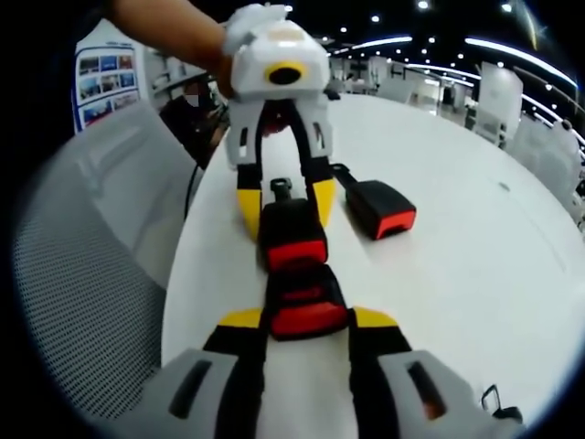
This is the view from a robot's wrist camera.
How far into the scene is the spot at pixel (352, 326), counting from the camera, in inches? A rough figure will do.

3

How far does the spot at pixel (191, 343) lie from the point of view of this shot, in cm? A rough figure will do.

11

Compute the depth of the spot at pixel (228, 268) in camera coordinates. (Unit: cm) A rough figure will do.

16

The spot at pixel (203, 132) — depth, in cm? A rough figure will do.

162

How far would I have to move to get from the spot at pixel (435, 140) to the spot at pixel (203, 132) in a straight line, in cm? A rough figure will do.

195

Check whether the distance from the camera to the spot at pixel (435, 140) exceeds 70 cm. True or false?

False

